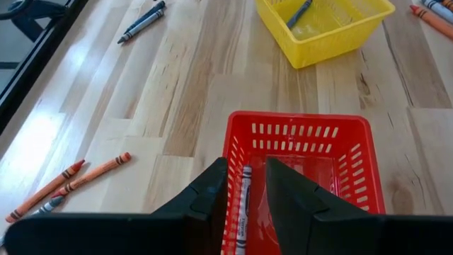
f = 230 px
Query: If only the grey crayon @ column 151, row 18 can be moved, which way, left or right, should it go in the camera image to line up with the gripper?
Result: right
Query: For a narrow frame that holds only half the photo, right or left, which half should go in so the part of the yellow basket @ column 340, row 37 is included?
Result: right
Query: For a grab at the centre of this view, which way should the robot correct to get the red basket @ column 321, row 144, left or right?
Result: right
